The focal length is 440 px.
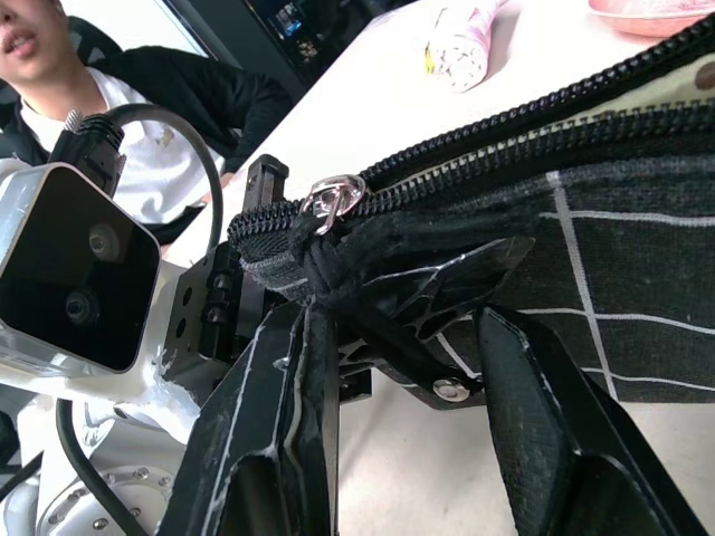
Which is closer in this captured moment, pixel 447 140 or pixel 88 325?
pixel 447 140

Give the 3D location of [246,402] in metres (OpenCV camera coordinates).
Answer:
(-0.015, 0.019, 0.063)

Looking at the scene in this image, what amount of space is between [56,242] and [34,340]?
24mm

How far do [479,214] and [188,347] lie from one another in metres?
0.096

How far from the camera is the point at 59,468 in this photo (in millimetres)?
181

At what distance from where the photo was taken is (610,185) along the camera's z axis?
0.258ft

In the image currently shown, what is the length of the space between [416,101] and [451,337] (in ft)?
1.272

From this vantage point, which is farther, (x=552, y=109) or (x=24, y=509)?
(x=24, y=509)

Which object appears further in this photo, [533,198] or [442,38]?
[442,38]

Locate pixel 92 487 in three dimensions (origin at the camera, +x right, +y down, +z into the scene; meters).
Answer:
(-0.101, 0.085, 0.169)

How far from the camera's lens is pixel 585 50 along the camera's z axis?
33.6cm

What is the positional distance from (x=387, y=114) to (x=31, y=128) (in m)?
0.757

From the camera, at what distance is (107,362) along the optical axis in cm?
11.8

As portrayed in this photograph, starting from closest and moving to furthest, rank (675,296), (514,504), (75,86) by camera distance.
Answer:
(514,504), (675,296), (75,86)

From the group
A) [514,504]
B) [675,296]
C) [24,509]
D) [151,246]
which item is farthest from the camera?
[24,509]

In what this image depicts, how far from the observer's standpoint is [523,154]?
7.4 centimetres

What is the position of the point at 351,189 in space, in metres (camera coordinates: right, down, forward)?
(0.000, -0.015, 0.086)

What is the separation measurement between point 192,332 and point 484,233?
93 mm

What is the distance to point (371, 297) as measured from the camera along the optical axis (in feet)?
0.290

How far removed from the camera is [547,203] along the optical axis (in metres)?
0.080

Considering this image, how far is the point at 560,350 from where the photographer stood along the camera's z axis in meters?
0.074

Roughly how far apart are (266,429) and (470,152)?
0.059 meters

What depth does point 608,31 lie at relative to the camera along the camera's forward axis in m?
0.333
